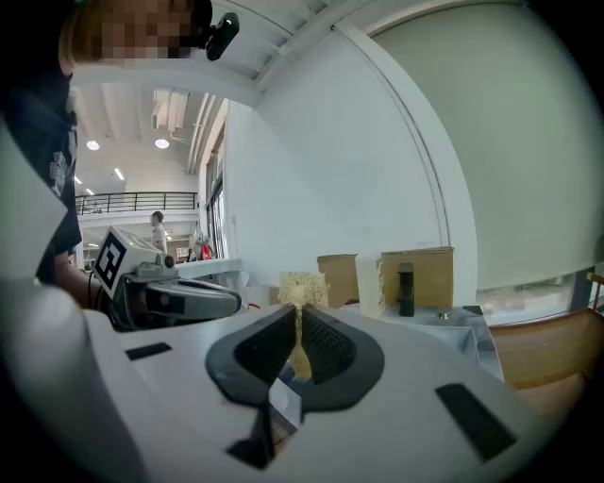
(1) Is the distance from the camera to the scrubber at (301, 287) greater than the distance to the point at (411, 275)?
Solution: no
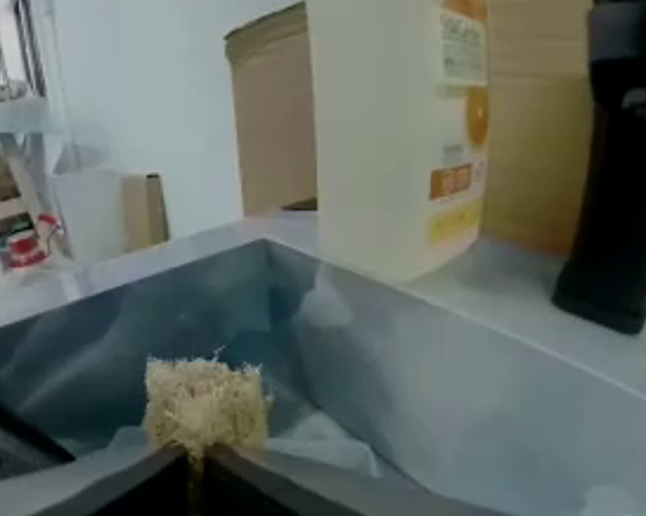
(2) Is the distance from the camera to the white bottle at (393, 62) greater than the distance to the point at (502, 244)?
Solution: no
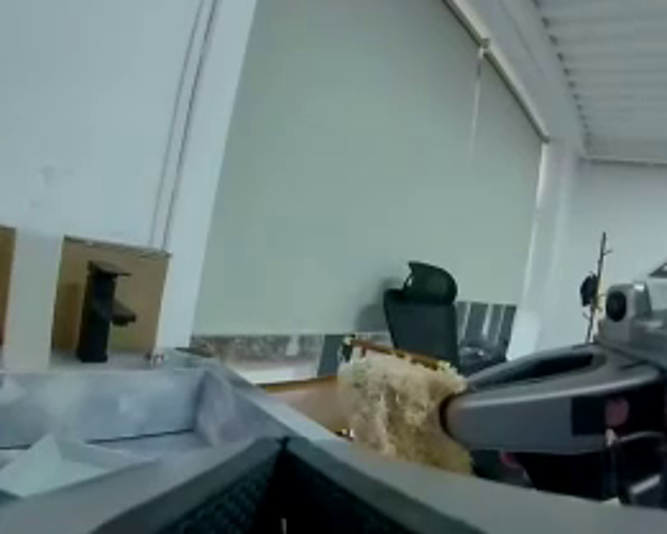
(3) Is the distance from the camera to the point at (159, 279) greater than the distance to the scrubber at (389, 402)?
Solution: yes
